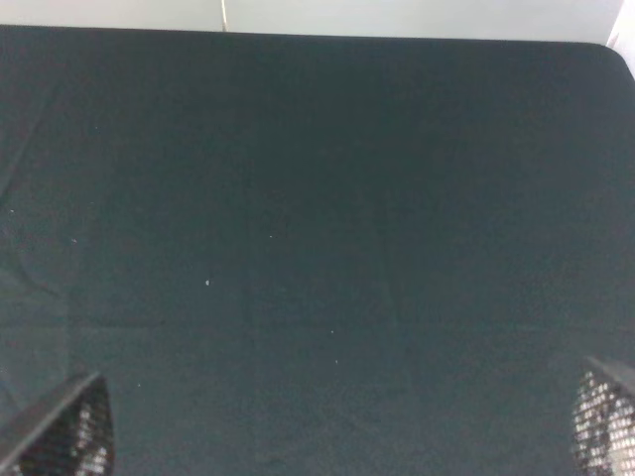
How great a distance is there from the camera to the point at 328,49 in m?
0.63

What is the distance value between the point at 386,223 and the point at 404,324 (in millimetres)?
94

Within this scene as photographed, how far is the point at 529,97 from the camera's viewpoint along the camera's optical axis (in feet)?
1.96

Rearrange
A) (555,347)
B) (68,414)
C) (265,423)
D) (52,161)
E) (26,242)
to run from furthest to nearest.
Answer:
(52,161), (26,242), (555,347), (265,423), (68,414)

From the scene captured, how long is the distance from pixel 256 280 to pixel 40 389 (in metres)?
0.16

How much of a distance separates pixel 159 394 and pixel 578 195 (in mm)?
372

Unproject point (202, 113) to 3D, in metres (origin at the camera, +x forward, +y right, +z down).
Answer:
(0.564, -0.108, -0.117)

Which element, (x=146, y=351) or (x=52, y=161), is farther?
(x=52, y=161)

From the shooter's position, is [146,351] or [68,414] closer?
[68,414]

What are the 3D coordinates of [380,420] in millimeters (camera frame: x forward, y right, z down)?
(387, 39, 116)

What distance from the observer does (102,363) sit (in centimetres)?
40.2

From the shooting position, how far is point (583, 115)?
0.58 m

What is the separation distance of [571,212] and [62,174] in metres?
0.42

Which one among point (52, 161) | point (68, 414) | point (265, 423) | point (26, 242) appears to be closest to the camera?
point (68, 414)

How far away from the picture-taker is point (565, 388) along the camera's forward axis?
407 mm

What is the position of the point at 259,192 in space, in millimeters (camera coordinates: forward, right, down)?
(504, -50, -38)

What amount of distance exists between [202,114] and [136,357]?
0.823 feet

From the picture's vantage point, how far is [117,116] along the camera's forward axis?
0.56 metres

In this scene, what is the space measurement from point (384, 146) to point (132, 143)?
8.80 inches

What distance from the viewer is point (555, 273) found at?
18.30 inches

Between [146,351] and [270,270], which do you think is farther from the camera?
[270,270]

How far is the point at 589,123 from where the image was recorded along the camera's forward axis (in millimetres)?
576

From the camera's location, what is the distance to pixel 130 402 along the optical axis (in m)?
0.39
